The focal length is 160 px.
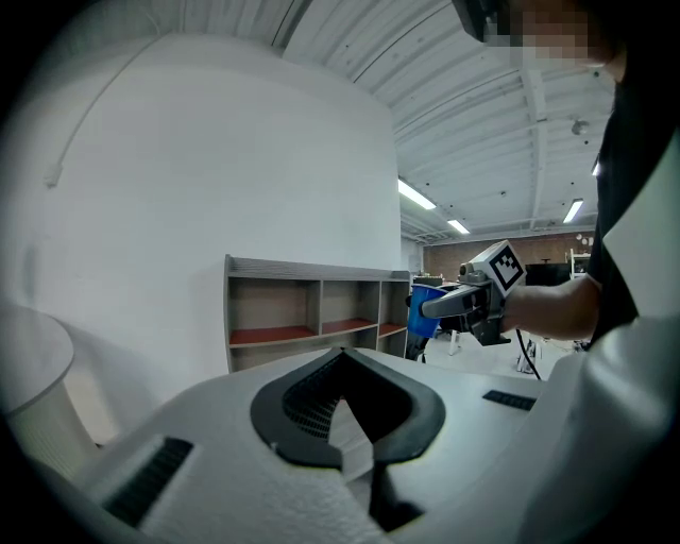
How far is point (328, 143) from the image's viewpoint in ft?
2.460

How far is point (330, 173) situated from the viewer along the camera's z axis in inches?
29.82

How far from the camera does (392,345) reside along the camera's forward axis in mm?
934

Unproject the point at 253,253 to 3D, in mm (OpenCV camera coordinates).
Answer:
(-329, -61, 565)

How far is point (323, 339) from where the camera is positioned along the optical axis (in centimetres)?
72.3

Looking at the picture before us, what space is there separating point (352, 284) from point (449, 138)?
2114 mm

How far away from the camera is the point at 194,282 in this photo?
447 millimetres

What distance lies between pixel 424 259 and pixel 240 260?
6159 millimetres

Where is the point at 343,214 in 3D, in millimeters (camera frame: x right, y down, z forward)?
(19, -284, 798)

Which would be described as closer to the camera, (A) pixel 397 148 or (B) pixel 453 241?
(A) pixel 397 148

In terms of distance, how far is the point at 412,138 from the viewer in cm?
150.9

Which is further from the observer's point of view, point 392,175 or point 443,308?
point 392,175

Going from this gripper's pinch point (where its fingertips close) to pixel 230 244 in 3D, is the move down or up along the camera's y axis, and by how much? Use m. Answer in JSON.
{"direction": "up", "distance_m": 0.143}

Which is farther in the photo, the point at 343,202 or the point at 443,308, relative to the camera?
the point at 343,202

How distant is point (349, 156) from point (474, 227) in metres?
5.420

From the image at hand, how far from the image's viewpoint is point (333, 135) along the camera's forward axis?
2.511ft

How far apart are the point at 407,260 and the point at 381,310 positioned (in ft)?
15.072

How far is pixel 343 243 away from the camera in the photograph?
31.31 inches

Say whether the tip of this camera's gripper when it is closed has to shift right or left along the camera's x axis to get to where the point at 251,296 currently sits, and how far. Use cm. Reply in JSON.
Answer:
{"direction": "left", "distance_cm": 34.4}

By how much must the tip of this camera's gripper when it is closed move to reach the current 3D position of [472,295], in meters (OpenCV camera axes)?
(0.180, -0.016, 0.079)

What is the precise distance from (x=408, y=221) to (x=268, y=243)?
427.1 centimetres

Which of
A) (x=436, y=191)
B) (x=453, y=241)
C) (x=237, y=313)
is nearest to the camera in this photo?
(x=237, y=313)

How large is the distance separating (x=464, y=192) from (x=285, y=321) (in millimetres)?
3629

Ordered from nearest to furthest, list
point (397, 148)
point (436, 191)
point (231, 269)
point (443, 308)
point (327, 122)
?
point (443, 308)
point (231, 269)
point (327, 122)
point (397, 148)
point (436, 191)

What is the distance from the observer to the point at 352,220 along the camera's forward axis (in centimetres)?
82.8

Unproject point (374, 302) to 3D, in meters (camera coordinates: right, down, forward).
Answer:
(0.168, 0.161, 0.764)

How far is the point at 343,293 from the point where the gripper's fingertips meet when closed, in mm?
677
